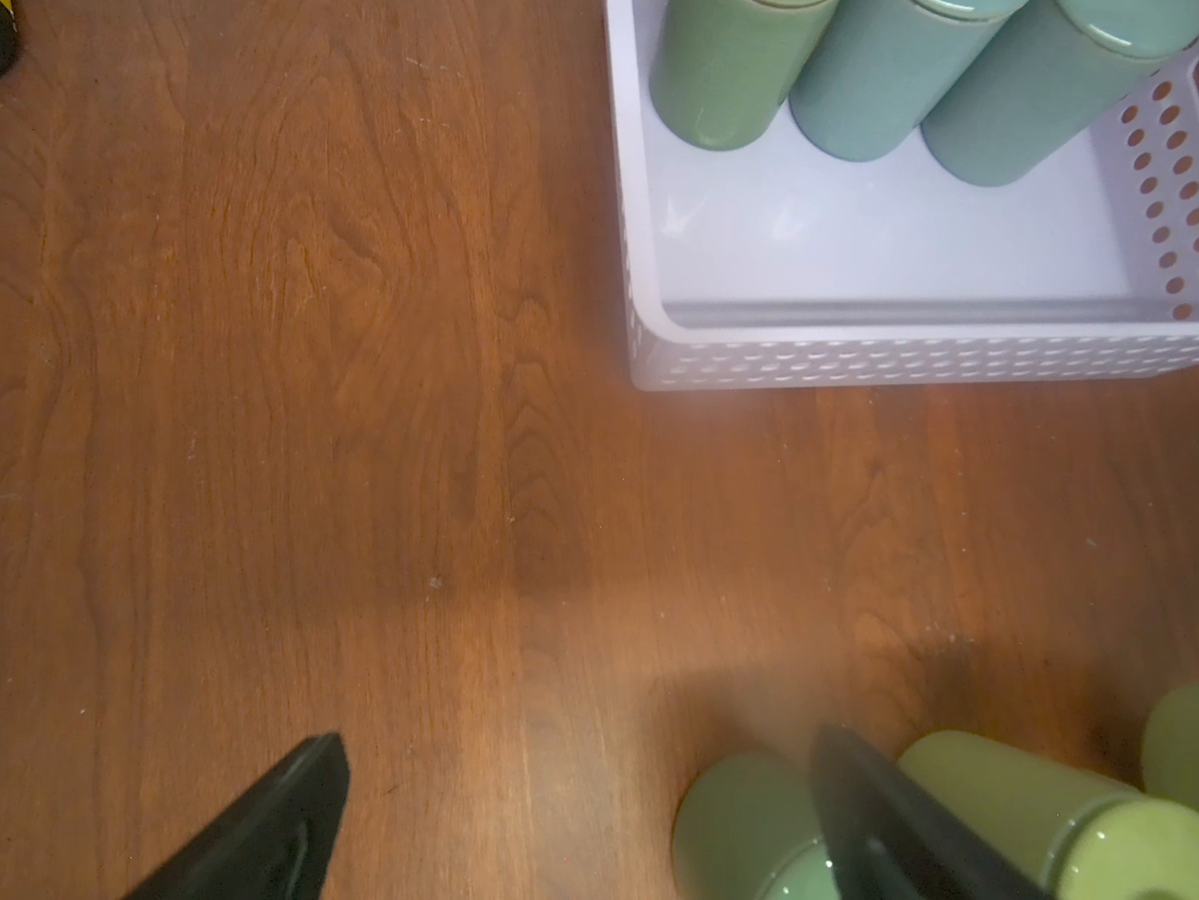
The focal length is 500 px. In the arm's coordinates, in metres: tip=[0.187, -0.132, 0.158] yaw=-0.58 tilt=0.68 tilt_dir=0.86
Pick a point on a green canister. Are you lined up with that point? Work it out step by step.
Green canister: pixel (736, 48)
Where the gripper would land if lowered straight down: (552, 640)
Error right in the picture ~ 0.082 m
Error up in the picture ~ 0.257 m
Picture right, in the arm's axes = (cos(yaw), sin(yaw)) = (cos(-0.58), sin(-0.58)) = (0.836, -0.548)
Picture up, in the arm's axes = (-sin(yaw), cos(yaw)) = (0.548, 0.836)
Move = error right * picture right + error up * picture up = 0.082 * (0.836, -0.548) + 0.257 * (0.548, 0.836) = (0.209, 0.170) m
Target = tip + move = (0.187, -0.132) + (0.209, 0.170) = (0.396, 0.038) m
Length of the move = sqrt(0.209**2 + 0.170**2) = 0.269 m
Lined up (within 0.02 m)? 0.269 >= 0.02, so no
